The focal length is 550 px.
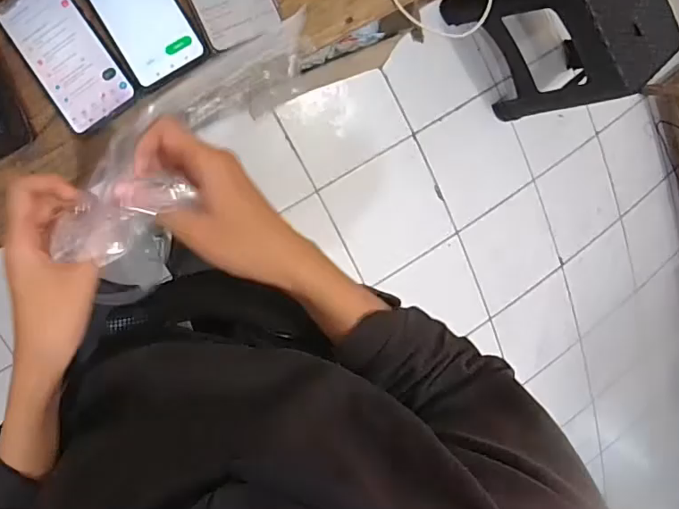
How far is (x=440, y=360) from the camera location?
0.405 metres

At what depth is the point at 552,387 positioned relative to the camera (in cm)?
192.0

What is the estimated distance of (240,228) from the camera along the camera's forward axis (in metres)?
0.336

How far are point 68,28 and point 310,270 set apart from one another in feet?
1.086

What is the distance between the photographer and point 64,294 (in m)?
0.309

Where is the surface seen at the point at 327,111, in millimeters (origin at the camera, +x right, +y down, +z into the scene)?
(-23, -360, 1369)

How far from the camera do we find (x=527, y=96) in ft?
4.464

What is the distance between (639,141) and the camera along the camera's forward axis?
5.728 ft

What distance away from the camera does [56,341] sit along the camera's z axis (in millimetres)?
311

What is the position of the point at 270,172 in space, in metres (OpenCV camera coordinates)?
(-0.166, -0.198, 1.328)

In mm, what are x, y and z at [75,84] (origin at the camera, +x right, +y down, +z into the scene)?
(-242, -161, 455)

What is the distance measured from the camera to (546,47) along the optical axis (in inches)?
60.44

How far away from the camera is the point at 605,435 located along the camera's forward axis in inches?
84.50
